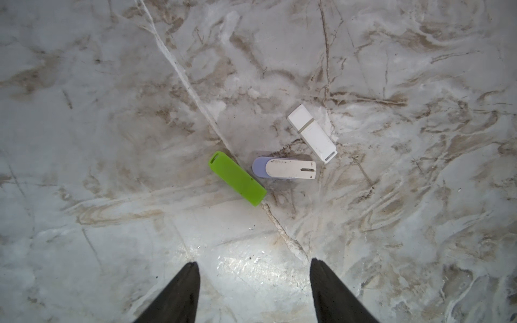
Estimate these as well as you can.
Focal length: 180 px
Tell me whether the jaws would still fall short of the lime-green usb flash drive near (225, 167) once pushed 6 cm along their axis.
yes
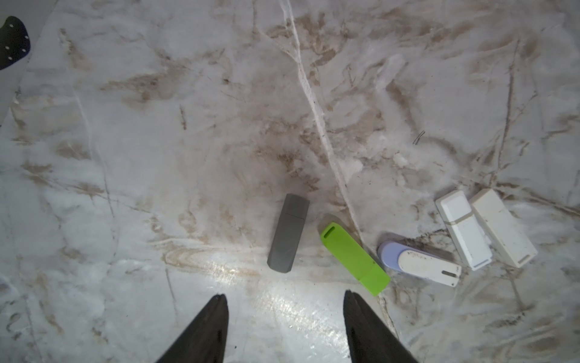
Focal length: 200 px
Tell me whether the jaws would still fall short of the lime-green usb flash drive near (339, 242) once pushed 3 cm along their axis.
yes
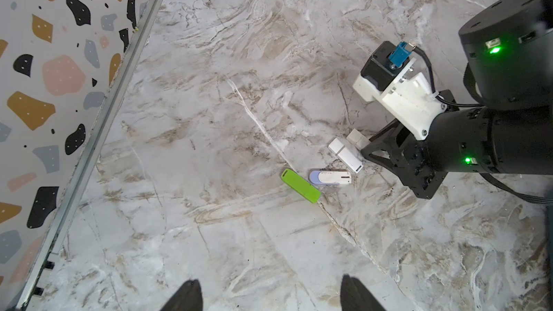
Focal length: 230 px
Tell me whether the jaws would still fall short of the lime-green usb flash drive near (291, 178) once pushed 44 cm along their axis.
no
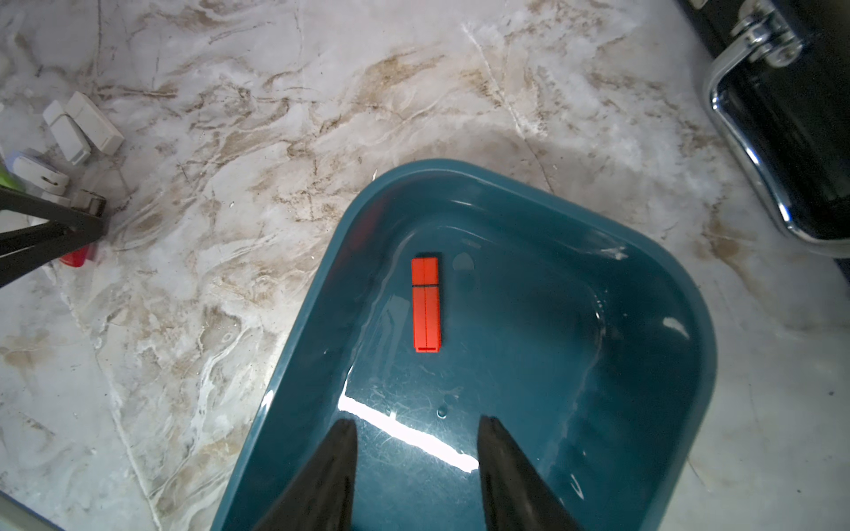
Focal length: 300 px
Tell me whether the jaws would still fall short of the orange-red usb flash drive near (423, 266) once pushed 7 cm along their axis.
yes
